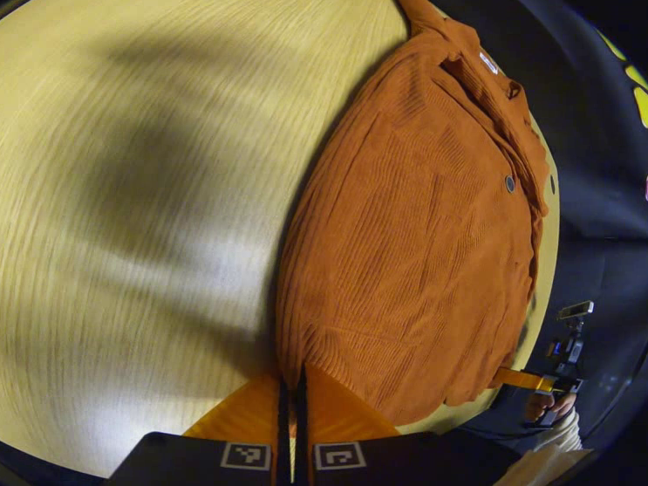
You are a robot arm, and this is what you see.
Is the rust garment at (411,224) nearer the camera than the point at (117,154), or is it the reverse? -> point at (117,154)
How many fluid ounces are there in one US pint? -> There are 16 fluid ounces in one US pint.
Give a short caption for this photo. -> Grippers handling an orange corduroy-like garment
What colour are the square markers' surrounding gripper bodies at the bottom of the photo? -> Black
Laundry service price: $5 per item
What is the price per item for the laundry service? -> The laundry service costs $5 per item.
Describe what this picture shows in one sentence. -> A gripper camera looks down at a rust-orange ribbed garment laid on a light wooden table, with its jaws at the garment's edge and another hand-held gripper on the right.
